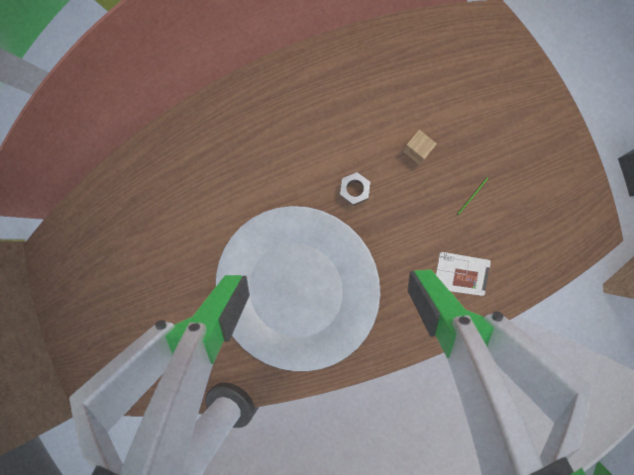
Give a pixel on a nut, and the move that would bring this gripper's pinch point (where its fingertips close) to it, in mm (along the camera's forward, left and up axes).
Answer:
(353, 180), offset (242, -45, 102)

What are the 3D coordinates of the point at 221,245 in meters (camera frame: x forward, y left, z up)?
(0.417, 0.151, -0.013)

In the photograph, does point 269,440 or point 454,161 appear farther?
point 269,440

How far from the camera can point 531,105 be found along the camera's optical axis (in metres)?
0.34

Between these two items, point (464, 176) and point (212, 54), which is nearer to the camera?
point (464, 176)

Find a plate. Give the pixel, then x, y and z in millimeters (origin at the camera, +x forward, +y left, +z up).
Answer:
[302,288], at (392, 21, -74)

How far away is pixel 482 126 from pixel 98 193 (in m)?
0.76

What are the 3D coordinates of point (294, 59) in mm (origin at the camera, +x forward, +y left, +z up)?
(406, 39, 307)

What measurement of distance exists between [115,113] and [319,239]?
57.0 cm

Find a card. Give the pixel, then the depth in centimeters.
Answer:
(463, 273), 36.1 centimeters

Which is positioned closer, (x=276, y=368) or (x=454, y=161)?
(x=454, y=161)

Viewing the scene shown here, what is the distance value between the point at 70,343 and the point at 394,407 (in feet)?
3.21

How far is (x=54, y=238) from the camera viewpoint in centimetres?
49.8

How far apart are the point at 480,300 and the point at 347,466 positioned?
0.56m

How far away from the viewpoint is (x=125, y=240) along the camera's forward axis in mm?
450

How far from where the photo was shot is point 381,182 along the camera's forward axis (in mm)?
382

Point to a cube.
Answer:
(419, 146)

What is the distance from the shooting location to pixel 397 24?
0.38 meters

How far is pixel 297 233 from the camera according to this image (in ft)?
1.28

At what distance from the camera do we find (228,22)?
39.7 centimetres

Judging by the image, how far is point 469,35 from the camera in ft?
1.18
